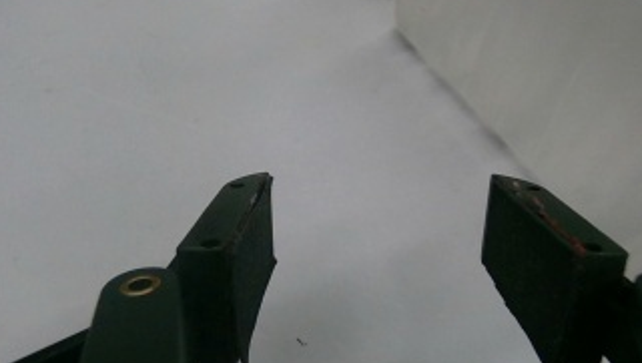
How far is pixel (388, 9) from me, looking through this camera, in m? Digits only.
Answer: 0.270
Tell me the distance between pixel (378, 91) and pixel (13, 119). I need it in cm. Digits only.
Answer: 17.5
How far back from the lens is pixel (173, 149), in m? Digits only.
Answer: 0.198
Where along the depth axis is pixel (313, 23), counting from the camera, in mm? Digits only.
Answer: 258
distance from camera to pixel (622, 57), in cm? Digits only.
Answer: 12.4
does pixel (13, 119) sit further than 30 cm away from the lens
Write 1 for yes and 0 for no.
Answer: 0
